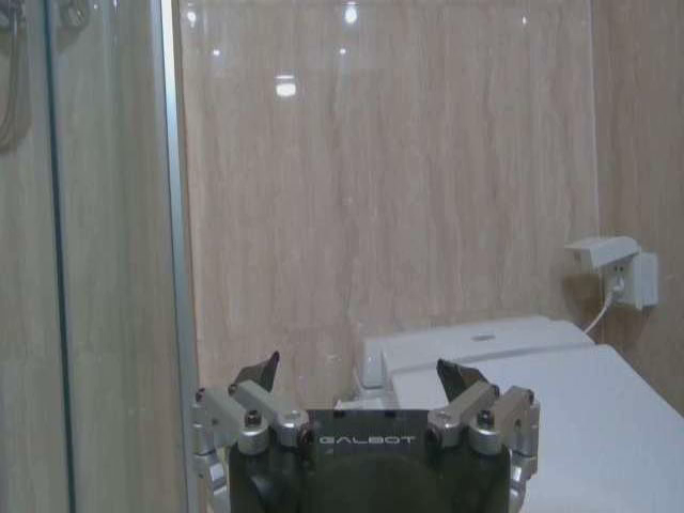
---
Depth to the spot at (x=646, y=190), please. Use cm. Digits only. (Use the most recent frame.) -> 81.3
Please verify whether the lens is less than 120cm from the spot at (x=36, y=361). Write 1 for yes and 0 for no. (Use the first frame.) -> 1
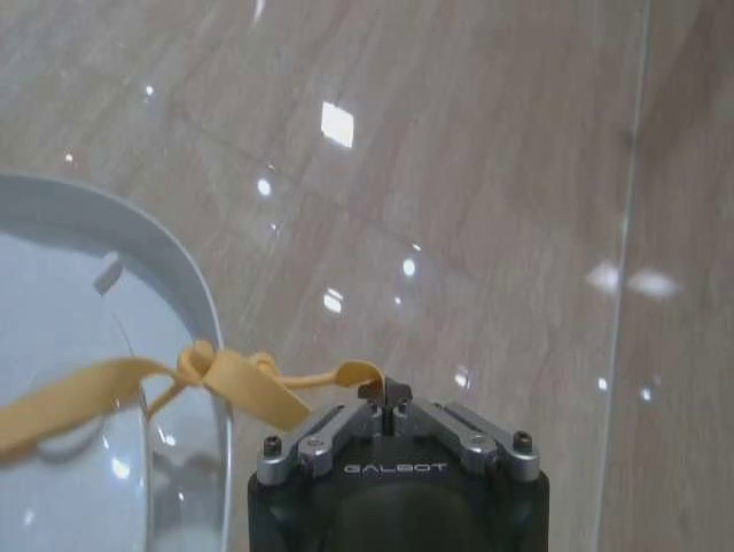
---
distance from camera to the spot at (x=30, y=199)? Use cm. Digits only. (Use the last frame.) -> 24.0
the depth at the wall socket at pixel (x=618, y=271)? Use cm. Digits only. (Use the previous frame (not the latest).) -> 83.7
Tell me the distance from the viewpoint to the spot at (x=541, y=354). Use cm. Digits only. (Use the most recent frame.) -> 60.6
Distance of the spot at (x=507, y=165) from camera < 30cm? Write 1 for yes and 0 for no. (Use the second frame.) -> 0
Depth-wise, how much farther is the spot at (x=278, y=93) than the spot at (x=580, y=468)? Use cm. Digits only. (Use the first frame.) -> 42.7
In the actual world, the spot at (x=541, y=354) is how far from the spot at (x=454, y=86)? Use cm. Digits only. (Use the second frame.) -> 45.0
